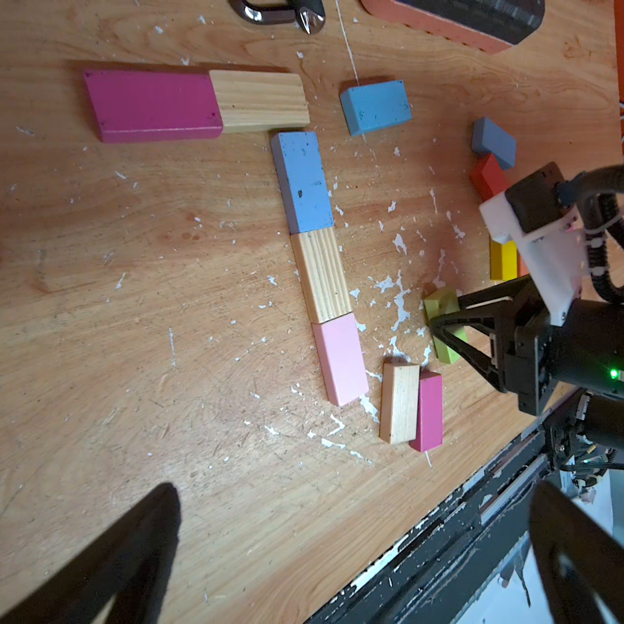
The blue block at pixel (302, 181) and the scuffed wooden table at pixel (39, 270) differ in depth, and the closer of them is the scuffed wooden table.
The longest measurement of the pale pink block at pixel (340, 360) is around 60 millimetres.
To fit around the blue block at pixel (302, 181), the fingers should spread 32 millimetres.
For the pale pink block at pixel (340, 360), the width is 32 millimetres.
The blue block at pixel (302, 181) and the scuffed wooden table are 147 millimetres apart.
